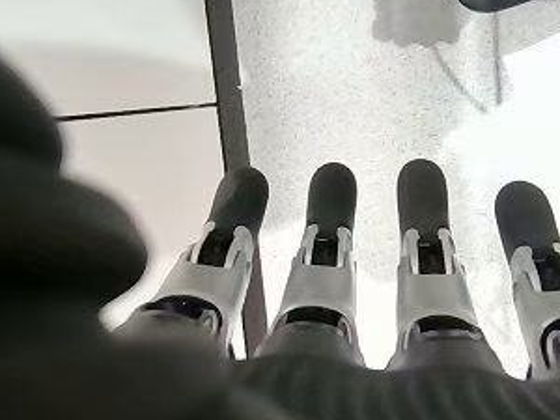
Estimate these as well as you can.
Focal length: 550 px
1. Which one is closer up, the spot at pixel [482, 118] or the spot at pixel [275, 157]?
the spot at pixel [482, 118]
2. What's the range from the camera to the spot at pixel [527, 252]?
about 107 mm
3. Estimate the camera's range to the spot at pixel [195, 81].
about 503 mm
